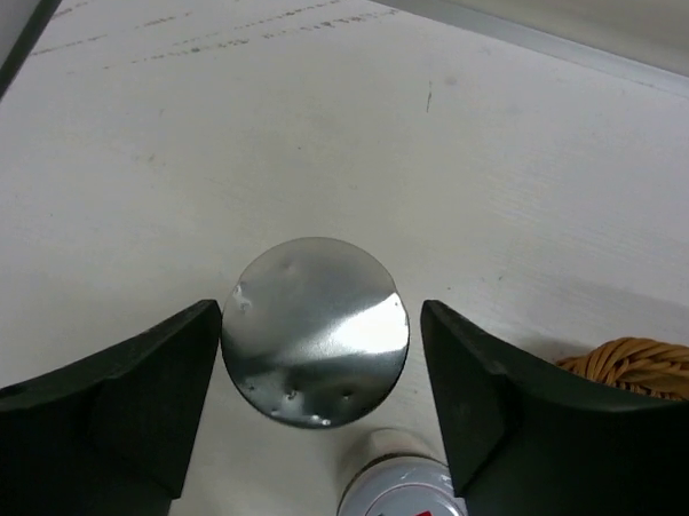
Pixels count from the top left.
- The silver-lidded cylinder at pixel (315, 330) is how far from the camera (cm)? Roughly is fine.
= 13
- How much larger is the depth of pixel (372, 383) than that of pixel (145, 396) (cm)? Roughly is fine.
= 3
- Between the silver-lidded cylinder at pixel (315, 330) and pixel (591, 374), what's the distance (cm)? Roughly is fine.
= 16
- Let me know the depth of pixel (591, 374). I need it in cm. Roughly is fine.
= 21
